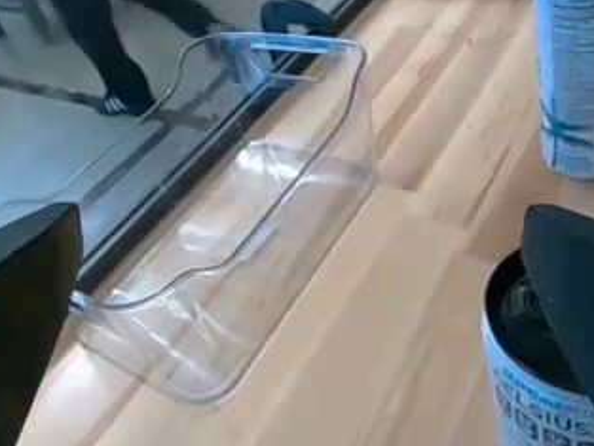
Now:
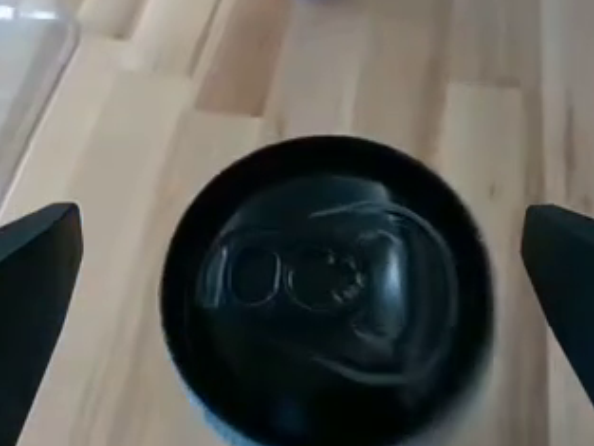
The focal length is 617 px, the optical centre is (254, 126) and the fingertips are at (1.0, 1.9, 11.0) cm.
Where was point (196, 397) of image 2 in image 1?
[501, 352]
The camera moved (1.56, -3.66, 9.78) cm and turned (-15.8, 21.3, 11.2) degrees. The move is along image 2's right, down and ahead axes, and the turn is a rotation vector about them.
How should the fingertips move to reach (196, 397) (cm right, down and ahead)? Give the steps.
In image 1: (501, 352)
Lens distortion: small
Corrected for the turn = (501, 352) rotated by (15.8, -21.3, -11.2) degrees = (272, 138)
Shift in y = 138 − 397 = -259 px
Pixels from centre = 138 − 126 = 12 px
Depth = (focal length × move down − pixels from centre × move ahead) ÷ shift = (617 × (-3.66) − 12 × 9.78) ÷ (-259) = (-2258.22 − 117.36) ÷ (-259) = -2375.58 ÷ (-259) = 9.2 cm
Right of the camera = (x − centre x) × depth ÷ focal length = (196 − 254) × 9.2 ÷ 617 = -0.9 cm
Down from the camera = (y − centre y) × depth ÷ focal length = (397 − 126) × 9.2 ÷ 617 = 4.0 cm
From the fingertips = (right, down, depth) − fingertips = (-0.9, 4.0, 9.2) − (1.0, 1.9, 11.0) = (-1.9, 2.1, -1.8) cm
Between the fingers? maybe
